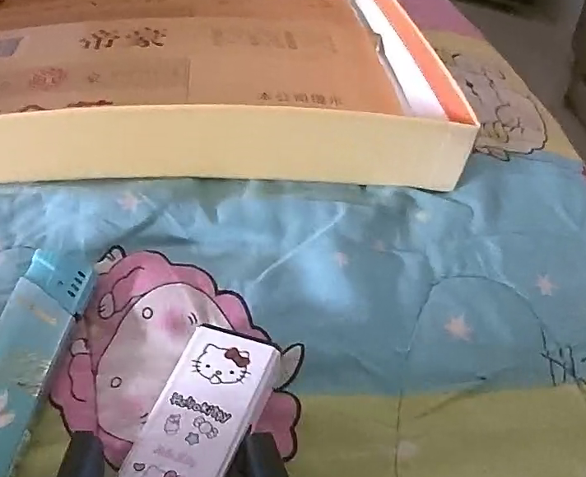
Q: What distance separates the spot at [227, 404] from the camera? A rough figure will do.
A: 12 cm
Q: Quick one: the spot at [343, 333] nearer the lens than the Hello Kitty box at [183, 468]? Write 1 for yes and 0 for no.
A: 0
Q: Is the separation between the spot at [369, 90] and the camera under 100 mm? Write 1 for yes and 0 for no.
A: 0
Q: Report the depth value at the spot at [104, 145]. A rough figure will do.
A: 17 cm
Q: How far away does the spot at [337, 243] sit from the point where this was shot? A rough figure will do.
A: 18 cm
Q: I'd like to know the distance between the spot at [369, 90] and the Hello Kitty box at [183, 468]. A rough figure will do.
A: 20 cm
